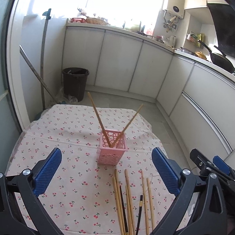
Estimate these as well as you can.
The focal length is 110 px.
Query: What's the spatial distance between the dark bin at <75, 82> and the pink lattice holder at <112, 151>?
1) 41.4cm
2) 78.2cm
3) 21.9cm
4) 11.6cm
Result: 2)
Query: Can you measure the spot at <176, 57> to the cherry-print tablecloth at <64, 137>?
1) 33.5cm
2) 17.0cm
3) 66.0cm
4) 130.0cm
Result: 4)
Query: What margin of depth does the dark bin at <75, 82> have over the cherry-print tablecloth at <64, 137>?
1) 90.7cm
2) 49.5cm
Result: 2)
